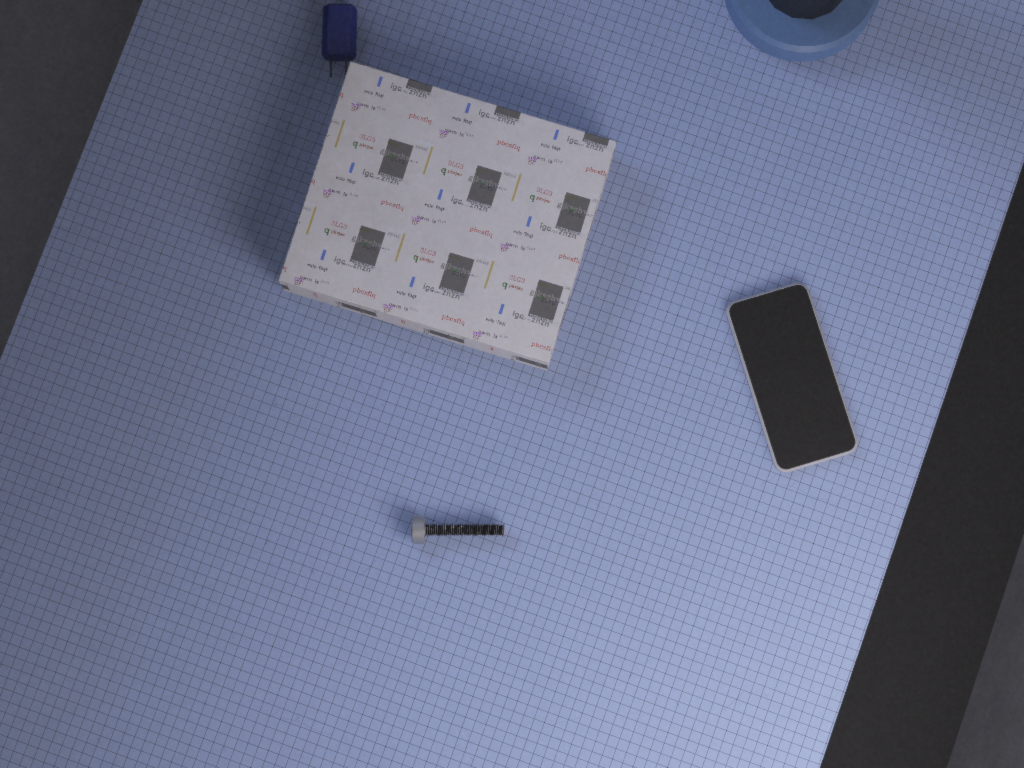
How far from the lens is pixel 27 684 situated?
1.699 metres

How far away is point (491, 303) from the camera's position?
66.56 inches

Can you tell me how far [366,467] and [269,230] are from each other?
213mm

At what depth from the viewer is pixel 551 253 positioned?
5.564ft

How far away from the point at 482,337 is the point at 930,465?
3.643 ft

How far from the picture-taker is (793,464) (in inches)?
67.52

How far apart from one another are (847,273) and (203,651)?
0.609m

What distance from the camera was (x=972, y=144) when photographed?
1759 millimetres

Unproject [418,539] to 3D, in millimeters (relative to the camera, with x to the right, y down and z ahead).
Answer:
(-75, 125, 1696)

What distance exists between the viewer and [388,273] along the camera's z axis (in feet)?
5.557

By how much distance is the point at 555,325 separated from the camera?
5.539 feet

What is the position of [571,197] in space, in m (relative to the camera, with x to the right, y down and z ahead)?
(0.048, -0.150, 1.702)

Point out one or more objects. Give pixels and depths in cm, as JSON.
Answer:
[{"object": "phone", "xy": [791, 377], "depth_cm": 172.4}, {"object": "bolt", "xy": [450, 529], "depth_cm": 169.9}]

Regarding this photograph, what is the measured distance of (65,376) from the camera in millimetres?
1732

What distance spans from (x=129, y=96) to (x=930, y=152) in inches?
26.29
